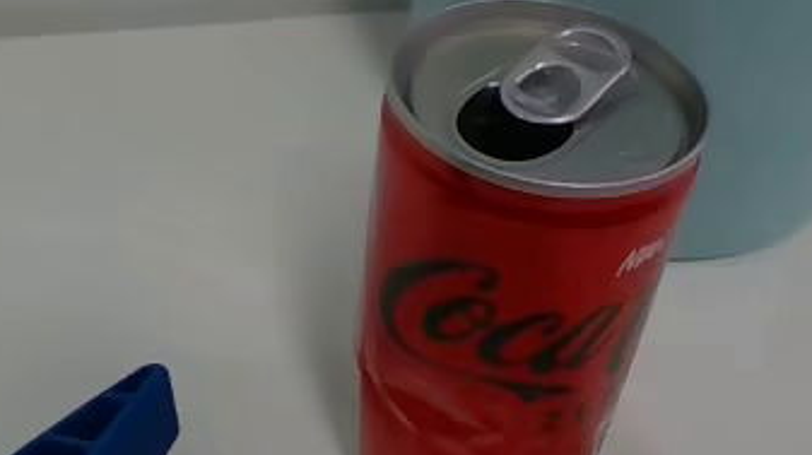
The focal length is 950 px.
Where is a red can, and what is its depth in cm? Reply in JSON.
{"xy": [524, 297], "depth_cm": 14.4}
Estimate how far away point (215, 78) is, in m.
0.309
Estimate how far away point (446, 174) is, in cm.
13.6
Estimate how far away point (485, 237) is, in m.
0.139
